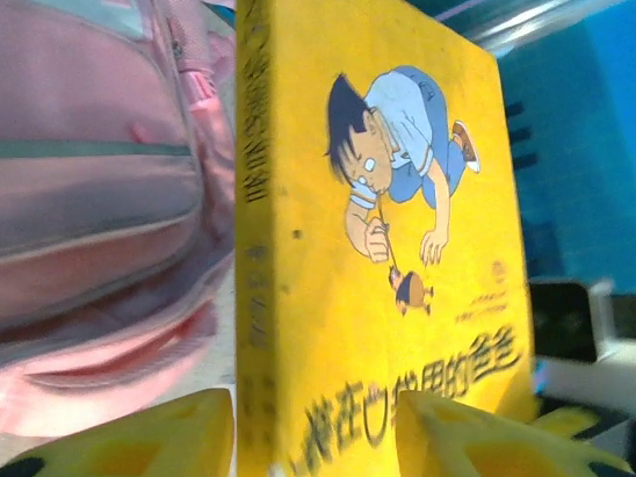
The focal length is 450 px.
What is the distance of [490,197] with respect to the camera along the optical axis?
0.191 m

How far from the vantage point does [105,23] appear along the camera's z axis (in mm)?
311

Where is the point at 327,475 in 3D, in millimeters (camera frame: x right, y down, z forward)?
(2, 58, 109)

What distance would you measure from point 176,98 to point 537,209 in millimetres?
551

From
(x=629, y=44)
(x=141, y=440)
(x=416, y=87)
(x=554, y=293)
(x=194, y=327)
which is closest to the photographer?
(x=141, y=440)

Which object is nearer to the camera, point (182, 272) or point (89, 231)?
point (89, 231)

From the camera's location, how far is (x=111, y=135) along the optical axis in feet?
0.932

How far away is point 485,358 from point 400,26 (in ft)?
0.413

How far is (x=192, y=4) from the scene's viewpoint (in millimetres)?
416

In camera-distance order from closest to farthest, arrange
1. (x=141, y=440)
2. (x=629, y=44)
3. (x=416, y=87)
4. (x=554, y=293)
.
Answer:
(x=141, y=440) → (x=416, y=87) → (x=554, y=293) → (x=629, y=44)

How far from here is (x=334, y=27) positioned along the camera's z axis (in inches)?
5.44

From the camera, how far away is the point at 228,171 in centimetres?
38.8

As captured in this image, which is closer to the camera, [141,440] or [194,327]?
[141,440]

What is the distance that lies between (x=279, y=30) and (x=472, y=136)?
0.322ft

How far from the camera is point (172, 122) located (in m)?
0.340

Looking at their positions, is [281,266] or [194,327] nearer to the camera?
[281,266]

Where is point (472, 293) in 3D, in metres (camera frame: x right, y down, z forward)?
(0.058, 0.021, 0.171)

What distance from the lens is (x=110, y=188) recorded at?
0.859ft

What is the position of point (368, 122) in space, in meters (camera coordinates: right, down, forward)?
(0.016, -0.036, 0.142)

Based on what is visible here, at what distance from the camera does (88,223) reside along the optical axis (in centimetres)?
24.0

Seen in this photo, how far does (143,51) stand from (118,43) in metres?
0.025

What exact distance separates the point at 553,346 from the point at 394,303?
13.3 cm

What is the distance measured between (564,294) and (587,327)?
0.019m
